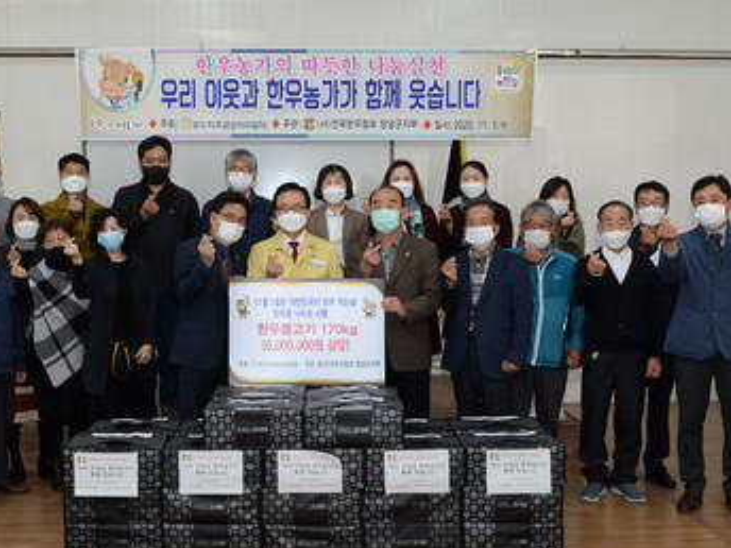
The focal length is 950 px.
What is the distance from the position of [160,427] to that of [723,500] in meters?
2.77

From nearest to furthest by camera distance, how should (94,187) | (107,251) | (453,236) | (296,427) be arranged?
(296,427) < (107,251) < (453,236) < (94,187)

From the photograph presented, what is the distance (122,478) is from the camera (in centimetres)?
369

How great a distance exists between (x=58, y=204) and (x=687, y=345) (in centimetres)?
338

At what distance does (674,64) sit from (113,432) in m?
5.39

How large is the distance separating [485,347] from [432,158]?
10.1 ft

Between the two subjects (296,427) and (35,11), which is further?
(35,11)

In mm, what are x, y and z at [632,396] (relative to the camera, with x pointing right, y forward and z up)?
(1268, 4555, -584)

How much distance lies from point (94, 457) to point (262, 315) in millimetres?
935

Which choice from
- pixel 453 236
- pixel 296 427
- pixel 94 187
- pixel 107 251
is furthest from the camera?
pixel 94 187

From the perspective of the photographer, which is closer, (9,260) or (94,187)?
(9,260)

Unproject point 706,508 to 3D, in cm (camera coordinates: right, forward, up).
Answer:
(163, 458, -113)

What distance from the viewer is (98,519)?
3.75m

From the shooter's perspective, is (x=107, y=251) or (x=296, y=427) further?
(x=107, y=251)

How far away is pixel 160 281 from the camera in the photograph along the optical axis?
5.02m

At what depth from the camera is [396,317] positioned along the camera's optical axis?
4539 millimetres

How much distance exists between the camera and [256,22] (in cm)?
720

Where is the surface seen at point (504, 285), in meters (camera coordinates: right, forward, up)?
(0.65, 4.48, -0.06)

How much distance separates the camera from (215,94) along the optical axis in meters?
6.51

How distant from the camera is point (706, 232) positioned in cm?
444

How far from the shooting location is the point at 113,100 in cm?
643

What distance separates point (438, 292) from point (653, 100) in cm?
375

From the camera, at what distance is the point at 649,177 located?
7.48 metres
